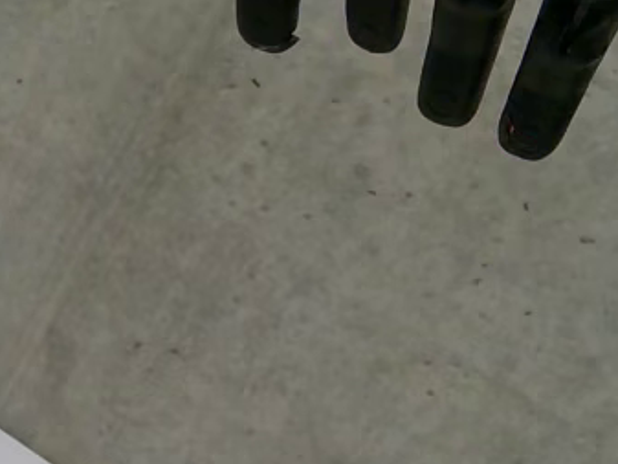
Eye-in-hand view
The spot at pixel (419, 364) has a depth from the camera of 65cm.
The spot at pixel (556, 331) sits 64cm from the camera.
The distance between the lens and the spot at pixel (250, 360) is 67cm.
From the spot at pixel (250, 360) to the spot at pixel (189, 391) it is 7cm.
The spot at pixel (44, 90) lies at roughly 71cm from the camera.
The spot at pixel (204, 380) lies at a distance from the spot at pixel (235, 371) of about 3cm.
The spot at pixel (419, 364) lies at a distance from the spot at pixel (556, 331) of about 12cm.
